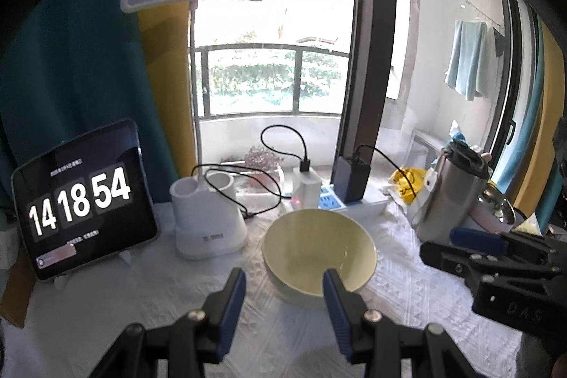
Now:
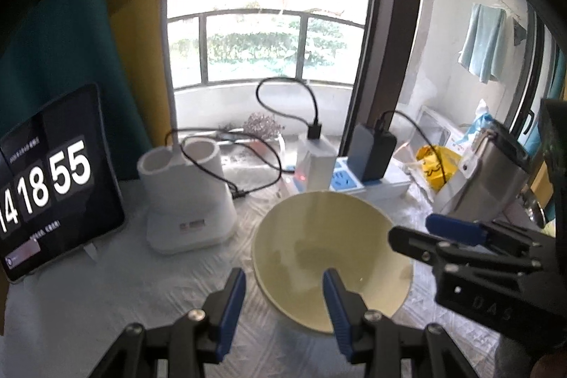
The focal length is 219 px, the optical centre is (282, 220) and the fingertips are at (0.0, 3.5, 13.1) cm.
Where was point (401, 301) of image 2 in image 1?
[364, 283]
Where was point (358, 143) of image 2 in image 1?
[340, 172]
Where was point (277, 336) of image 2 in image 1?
[280, 315]
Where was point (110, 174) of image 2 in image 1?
[146, 196]
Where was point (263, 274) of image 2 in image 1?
[270, 273]
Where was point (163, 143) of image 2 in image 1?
[189, 173]
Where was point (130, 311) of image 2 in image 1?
[162, 301]
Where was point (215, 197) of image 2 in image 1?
[230, 216]
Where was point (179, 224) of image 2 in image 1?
[202, 237]
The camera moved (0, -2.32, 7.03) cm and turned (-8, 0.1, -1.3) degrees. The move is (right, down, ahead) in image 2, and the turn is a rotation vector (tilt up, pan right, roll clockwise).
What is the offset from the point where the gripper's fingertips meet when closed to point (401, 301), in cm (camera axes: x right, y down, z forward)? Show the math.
In image 1: (364, 283)
Lens distortion: too large to triangulate
Depth by eye: about 11.9 cm
Right of the camera: about 7.7 cm
Down from the camera: about 5.2 cm
From the fingertips = (right, down, depth) - fingertips = (7.7, 5.2, 11.9) - (0.0, 3.5, 13.1) = (7.7, 1.7, -1.2) cm
Between the fingers? no
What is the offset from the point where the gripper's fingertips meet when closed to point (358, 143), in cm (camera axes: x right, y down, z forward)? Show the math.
In image 1: (340, 172)
Lens distortion: too large to triangulate
Depth by eye: about 23.9 cm
Right of the camera: about 9.1 cm
Down from the camera: about -9.2 cm
From the fingertips = (right, down, depth) - fingertips = (9.1, -9.2, 23.9) - (0.0, 3.5, 13.1) = (9.1, -12.7, 10.8) cm
Between the fingers? no
